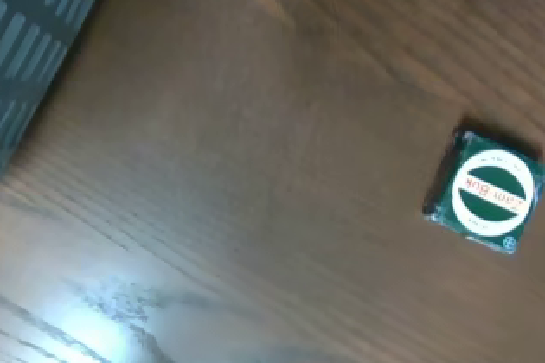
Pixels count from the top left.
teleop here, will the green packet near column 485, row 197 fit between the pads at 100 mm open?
Yes.

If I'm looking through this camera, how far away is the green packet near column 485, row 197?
It's about 0.362 m away.

